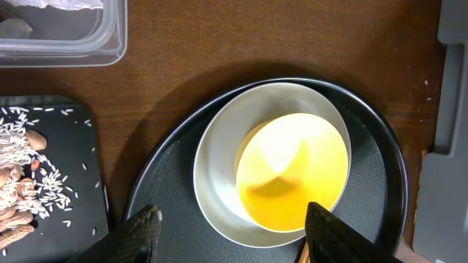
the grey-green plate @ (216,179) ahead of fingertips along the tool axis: 14.2 cm.
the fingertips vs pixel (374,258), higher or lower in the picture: Higher.
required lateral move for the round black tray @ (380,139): Right.
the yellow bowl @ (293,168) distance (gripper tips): 20.1 cm.
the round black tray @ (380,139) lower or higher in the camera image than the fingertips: Higher.
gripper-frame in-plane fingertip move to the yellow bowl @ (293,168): Right by 7.1 cm, down by 9.1 cm.
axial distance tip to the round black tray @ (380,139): 20.3 cm.
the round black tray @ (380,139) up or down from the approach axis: Down.
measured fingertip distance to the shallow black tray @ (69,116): 19.9 cm.
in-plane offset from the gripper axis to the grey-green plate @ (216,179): Left by 2.0 cm, down by 9.0 cm.
